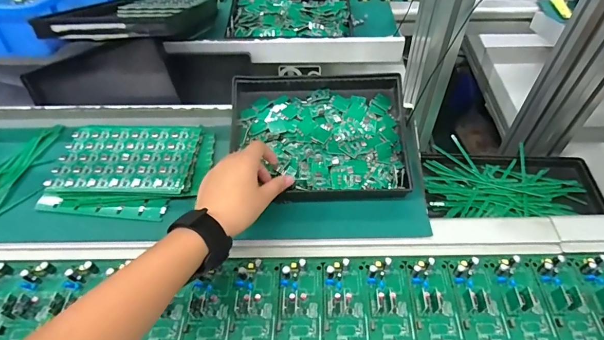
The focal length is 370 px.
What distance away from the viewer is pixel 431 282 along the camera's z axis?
41.2 centimetres

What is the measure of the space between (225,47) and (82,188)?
319 mm

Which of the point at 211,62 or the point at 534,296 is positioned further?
the point at 211,62

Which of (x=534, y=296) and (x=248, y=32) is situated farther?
(x=248, y=32)

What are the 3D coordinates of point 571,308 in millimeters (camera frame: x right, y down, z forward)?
(283, 146, 380)

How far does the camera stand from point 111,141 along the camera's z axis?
0.516 metres

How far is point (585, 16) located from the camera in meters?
0.526

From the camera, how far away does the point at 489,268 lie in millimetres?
416

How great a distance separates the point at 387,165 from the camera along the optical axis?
467 mm

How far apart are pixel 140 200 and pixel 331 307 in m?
0.264

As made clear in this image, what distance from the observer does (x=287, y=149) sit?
19.27 inches

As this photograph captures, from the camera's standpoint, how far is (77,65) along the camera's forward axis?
2.044ft

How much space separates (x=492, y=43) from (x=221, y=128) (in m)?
0.682

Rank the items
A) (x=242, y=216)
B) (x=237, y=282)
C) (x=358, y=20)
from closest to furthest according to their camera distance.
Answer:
(x=242, y=216), (x=237, y=282), (x=358, y=20)

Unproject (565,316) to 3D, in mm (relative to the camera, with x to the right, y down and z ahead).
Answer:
(277, 154, 381)

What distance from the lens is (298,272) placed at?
42.2 cm

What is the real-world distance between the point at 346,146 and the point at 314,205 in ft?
0.276

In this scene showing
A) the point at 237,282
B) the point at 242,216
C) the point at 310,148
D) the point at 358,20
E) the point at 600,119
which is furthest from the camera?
the point at 358,20

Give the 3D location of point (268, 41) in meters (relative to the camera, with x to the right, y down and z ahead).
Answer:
(-0.057, -0.218, 0.633)

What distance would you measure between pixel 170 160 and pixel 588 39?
625 mm

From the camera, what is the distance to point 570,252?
418 millimetres

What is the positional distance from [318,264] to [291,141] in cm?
16.1

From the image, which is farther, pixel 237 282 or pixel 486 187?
pixel 486 187
